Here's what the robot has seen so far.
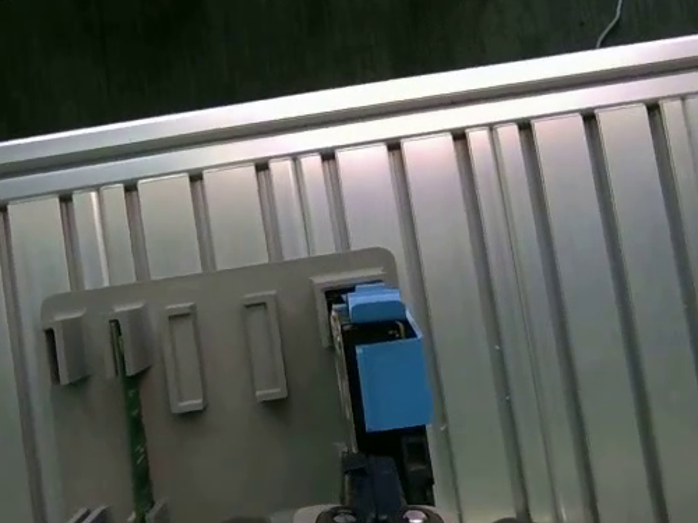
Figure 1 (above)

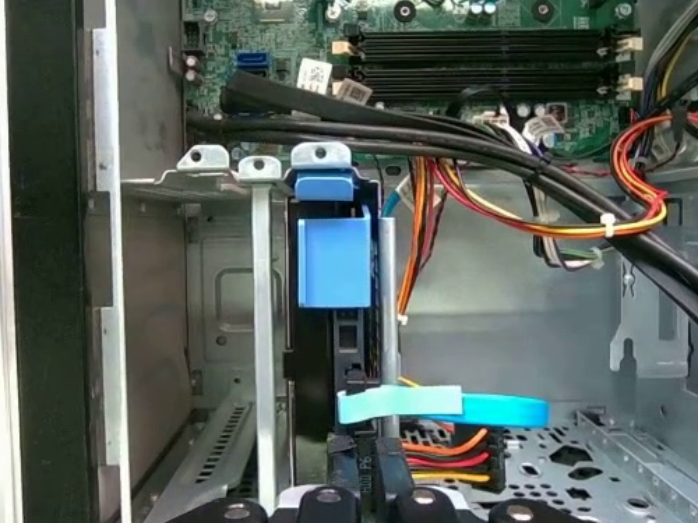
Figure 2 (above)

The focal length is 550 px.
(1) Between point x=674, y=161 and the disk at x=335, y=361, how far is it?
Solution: 245 millimetres or so.
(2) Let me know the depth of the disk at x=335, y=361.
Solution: It's roughly 167 millimetres from the lens.
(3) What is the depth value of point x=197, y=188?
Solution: 199 millimetres or so.
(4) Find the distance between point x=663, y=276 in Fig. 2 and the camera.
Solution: It's 219 millimetres away.
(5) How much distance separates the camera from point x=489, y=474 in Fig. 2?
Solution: Roughly 177 millimetres from the viewpoint.
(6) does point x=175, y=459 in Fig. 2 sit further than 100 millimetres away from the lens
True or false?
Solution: true
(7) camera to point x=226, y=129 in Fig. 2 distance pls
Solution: Approximately 248 millimetres.
